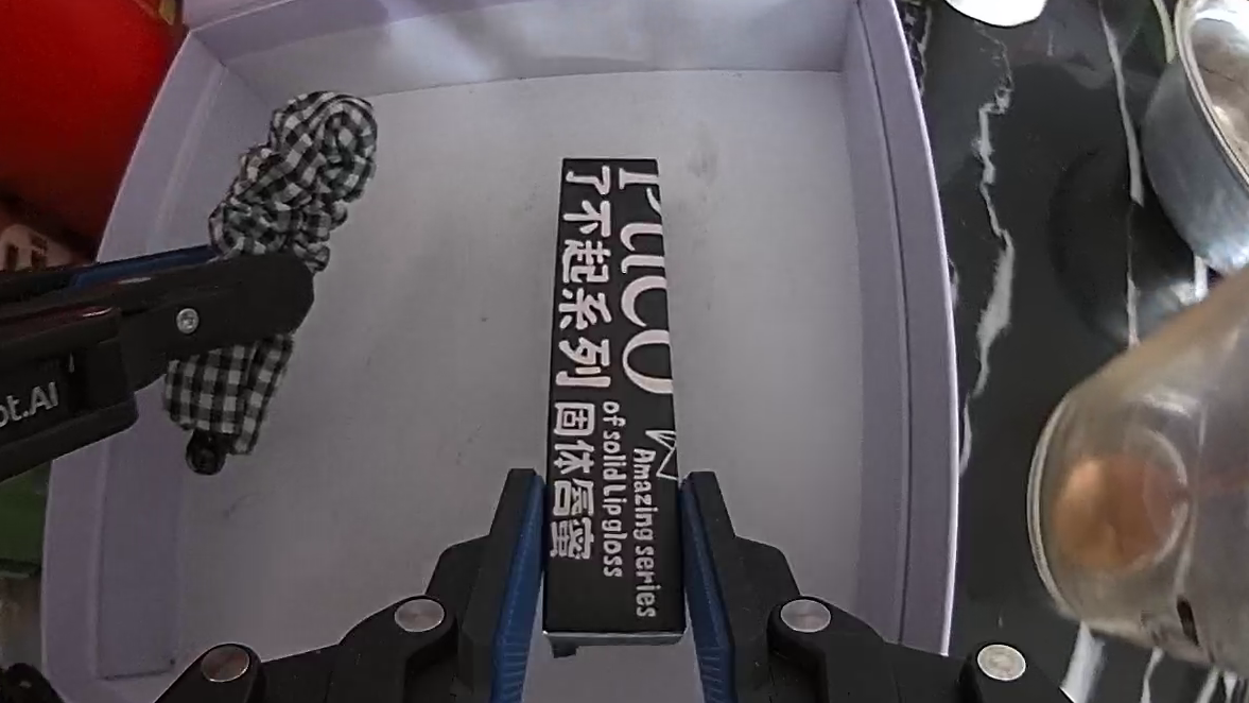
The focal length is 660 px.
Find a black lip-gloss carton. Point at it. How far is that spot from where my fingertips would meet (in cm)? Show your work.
Where the fingertips would meet: at (617, 497), depth ≈ 12.9 cm
Black lip-gloss carton: at (617, 400), depth ≈ 12.7 cm
Forward = object depth − fingertip depth = 12.7 − 12.9 = -0.2 cm
Right of the fingertips ≈ 0.0 cm
Down from the fingertips ≈ -2.0 cm
Total distance = √(forward² + right² + down²) = √((-0.2)² + 0.0² + (-2.0)²) = 2.0 cm
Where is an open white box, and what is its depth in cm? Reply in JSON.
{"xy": [908, 188], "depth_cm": 12.7}
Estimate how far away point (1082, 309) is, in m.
0.156
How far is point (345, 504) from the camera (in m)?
0.172
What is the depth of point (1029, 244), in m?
0.165
